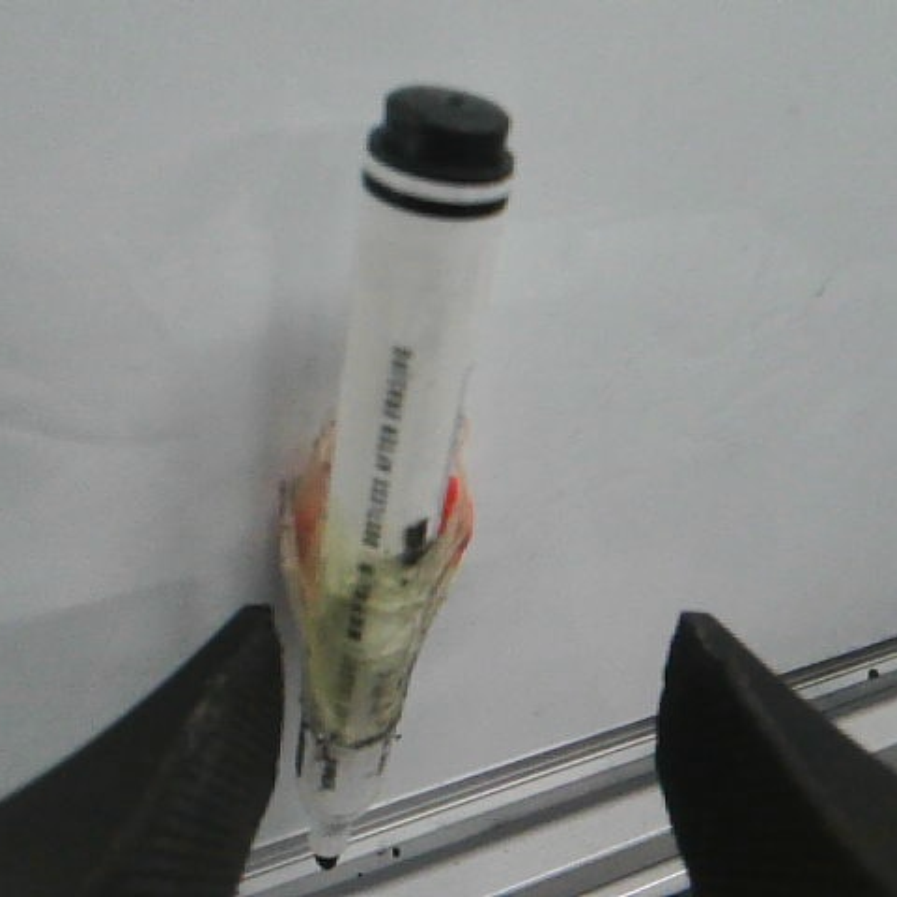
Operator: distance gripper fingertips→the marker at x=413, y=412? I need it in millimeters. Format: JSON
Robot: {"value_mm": 35}
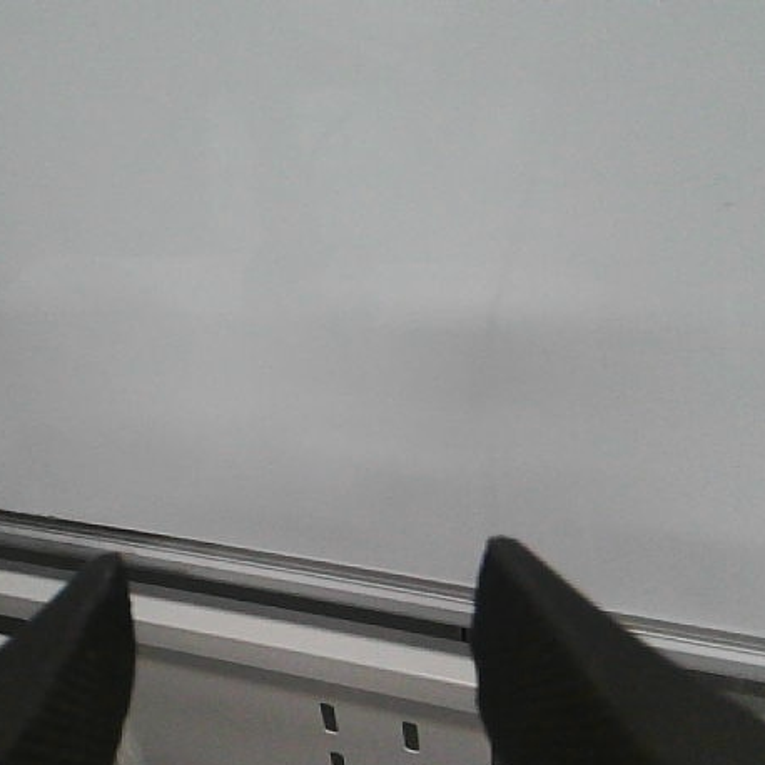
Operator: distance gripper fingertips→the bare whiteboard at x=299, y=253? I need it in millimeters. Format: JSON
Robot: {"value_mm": 141}
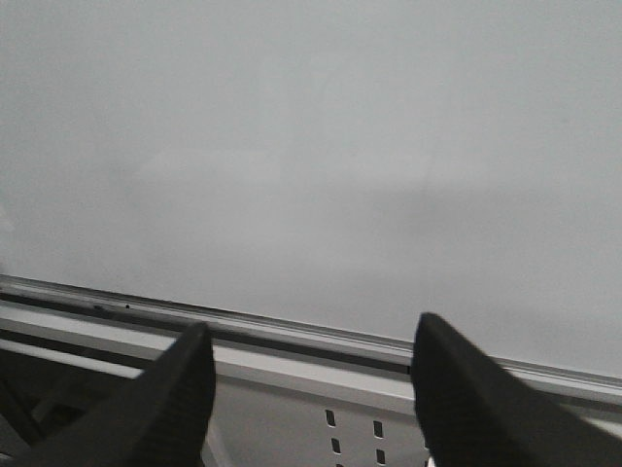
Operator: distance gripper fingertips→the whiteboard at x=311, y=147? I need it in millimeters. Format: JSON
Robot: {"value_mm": 141}
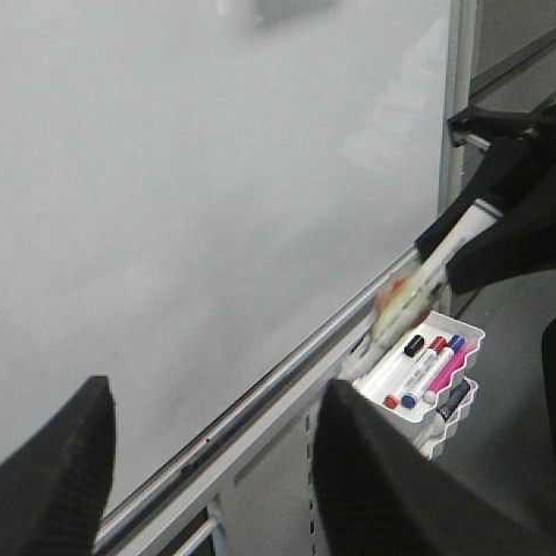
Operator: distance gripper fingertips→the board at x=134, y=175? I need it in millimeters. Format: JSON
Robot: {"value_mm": 237}
